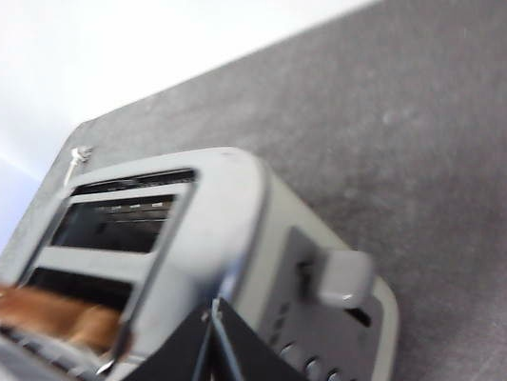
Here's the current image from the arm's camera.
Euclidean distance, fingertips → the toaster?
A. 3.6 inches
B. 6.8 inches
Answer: A
